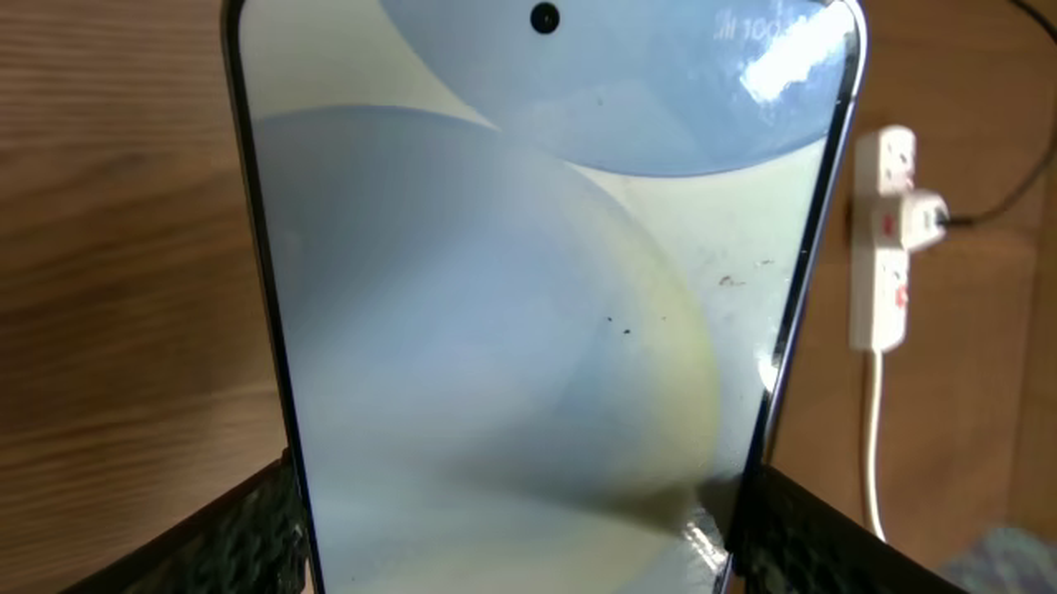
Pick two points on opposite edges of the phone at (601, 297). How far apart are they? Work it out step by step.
Physical span ≈ 7.6 cm
Endpoints: (266, 297), (803, 297)
Apparent span = 803 - 266 = 537 px
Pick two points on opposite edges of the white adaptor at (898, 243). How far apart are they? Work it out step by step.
Physical span ≈ 20.6 cm
Endpoints: (894, 348), (903, 127)
Apparent span = √((903 - 894)² + (348 - 127)²) = 221 px
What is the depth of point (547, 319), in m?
0.076
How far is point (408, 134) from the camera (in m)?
0.067
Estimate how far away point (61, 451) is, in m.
0.247
